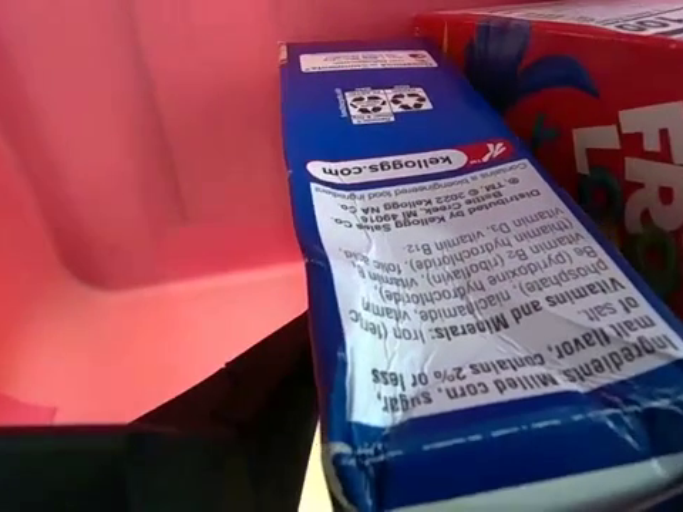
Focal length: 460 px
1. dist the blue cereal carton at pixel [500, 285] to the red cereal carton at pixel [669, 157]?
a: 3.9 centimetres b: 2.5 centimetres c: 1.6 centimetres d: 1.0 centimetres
a
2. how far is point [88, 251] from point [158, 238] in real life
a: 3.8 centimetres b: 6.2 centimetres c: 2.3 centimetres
c
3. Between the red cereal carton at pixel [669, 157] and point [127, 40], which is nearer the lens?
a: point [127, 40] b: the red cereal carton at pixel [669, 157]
b
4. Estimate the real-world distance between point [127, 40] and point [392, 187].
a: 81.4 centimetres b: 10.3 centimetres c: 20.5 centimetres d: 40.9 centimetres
b
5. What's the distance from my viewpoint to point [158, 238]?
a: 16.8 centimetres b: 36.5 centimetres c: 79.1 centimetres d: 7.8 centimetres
a
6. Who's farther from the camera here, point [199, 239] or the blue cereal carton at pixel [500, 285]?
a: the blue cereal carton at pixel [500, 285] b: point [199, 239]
b
